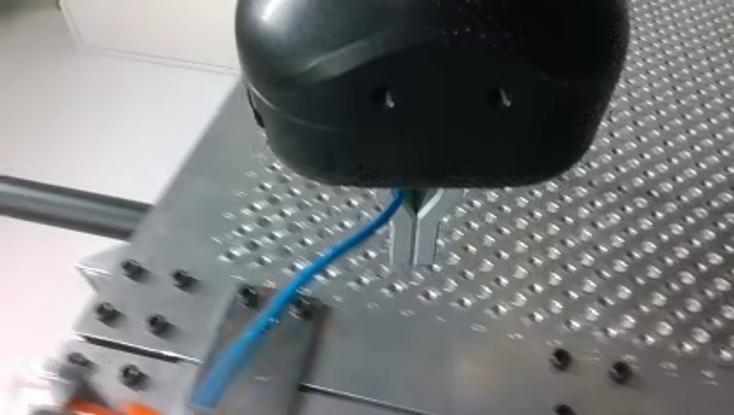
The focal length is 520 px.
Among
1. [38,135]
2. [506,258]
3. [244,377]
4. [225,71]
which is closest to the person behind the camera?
[244,377]

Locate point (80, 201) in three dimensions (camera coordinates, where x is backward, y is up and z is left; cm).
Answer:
(-37.7, 1.6, 20.9)

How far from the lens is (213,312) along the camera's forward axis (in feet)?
0.953

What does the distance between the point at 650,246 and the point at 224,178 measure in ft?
0.931

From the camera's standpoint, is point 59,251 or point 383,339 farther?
point 59,251

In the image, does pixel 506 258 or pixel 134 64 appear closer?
pixel 506 258

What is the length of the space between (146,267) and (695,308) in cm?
32.2

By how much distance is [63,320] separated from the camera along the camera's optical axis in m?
1.091

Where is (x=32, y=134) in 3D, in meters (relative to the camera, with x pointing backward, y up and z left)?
(-1.408, 0.240, 0.910)

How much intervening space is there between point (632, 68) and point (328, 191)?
1.018 feet

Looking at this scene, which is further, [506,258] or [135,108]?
[135,108]

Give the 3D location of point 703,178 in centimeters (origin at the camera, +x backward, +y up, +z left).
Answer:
(-37.9, 3.2, -23.8)

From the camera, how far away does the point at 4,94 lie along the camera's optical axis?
1510mm

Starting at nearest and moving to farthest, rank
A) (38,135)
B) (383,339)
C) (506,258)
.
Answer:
(383,339) < (506,258) < (38,135)

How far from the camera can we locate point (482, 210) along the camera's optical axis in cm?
35.2

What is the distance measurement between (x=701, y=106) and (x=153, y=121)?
4.436 ft

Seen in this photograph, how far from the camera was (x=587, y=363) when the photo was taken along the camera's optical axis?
280 mm

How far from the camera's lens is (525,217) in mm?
349

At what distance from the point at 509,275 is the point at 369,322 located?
3.58 inches

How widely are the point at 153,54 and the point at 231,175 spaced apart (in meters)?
1.451

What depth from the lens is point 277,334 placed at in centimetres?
28.0

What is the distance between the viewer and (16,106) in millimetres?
1478

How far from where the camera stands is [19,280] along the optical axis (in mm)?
1142
